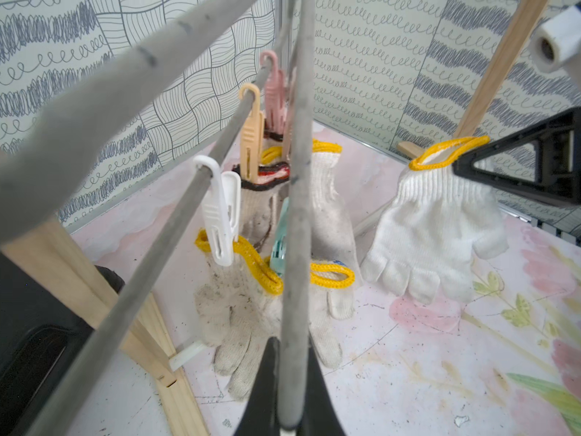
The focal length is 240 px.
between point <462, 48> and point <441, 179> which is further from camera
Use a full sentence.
Comparing point <462, 48> with point <441, 179>, the object at greater depth is point <462, 48>.
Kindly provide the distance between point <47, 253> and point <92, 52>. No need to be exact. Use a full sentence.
The straight-line distance between point <47, 253> and point <92, 52> is 38 centimeters.
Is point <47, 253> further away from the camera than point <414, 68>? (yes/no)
no
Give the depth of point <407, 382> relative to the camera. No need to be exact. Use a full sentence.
Relative to the camera, point <407, 382> sits at a depth of 30 centimeters.
